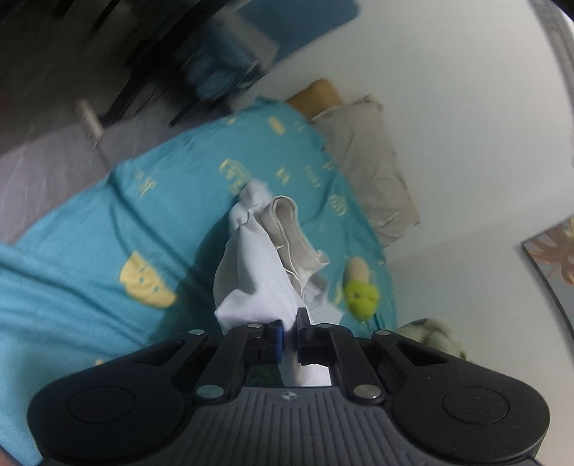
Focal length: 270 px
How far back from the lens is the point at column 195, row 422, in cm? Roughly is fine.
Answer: 5 cm
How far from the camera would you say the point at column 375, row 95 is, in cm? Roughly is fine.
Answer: 108 cm
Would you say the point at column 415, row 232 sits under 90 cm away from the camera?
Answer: no
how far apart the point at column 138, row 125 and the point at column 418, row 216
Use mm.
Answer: 1456 mm
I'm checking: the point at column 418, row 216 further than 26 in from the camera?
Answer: yes
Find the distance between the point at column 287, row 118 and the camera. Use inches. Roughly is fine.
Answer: 35 in
